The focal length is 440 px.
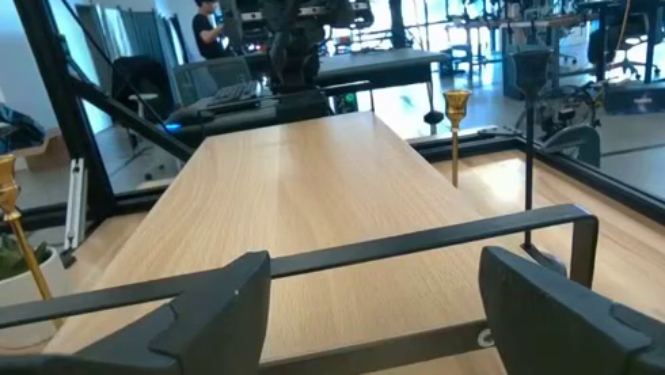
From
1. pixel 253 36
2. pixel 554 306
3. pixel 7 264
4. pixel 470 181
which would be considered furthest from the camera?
pixel 470 181

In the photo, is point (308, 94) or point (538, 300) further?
point (308, 94)

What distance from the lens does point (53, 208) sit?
786 mm

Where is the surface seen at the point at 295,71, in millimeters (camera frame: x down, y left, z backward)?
(-176, 56, -670)

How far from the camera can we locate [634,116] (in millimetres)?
3660

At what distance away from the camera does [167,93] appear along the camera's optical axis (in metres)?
3.885

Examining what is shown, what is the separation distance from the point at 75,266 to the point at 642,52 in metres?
5.383

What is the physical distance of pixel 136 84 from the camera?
3.933m

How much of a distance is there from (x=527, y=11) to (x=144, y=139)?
498.4 centimetres

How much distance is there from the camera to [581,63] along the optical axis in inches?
181.26

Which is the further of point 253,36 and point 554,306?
point 253,36

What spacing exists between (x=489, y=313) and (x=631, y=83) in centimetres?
477.3

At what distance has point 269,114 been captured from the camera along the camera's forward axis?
1101 mm

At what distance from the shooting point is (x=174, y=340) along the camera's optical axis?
0.061 metres

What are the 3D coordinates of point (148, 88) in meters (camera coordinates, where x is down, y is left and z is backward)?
(-0.872, 1.627, -3.911)

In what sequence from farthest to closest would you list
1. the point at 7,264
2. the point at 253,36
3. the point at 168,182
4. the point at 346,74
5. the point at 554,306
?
the point at 346,74, the point at 168,182, the point at 253,36, the point at 7,264, the point at 554,306

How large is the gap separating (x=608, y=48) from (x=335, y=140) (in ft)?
16.148

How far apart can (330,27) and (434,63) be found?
578 millimetres

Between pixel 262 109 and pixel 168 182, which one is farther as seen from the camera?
pixel 262 109

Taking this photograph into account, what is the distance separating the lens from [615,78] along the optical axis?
4216 mm

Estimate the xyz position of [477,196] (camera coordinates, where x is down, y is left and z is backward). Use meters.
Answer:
(0.012, -0.200, -0.606)

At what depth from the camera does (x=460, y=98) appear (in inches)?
18.87

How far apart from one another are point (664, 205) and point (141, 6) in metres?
5.196
